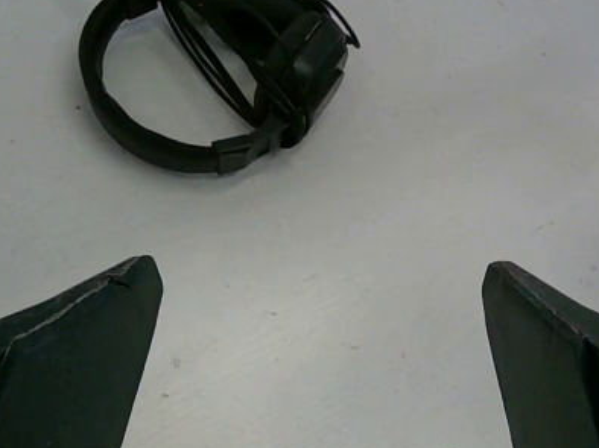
**The headphones near <212, 70>, relative to the gripper: left side or right side?**
left

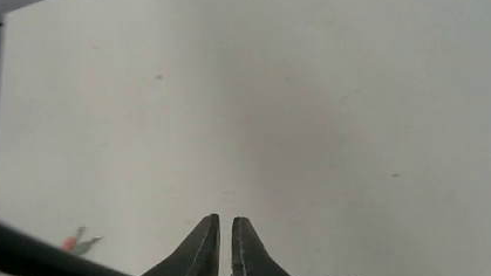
**The plugs near <81, 245>, relative to the gripper: left side or right side?**
left

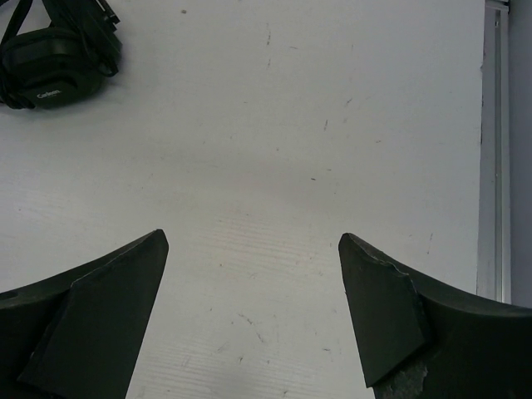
**The headphones near <52, 61>, relative to the gripper: left side or right side?**
left

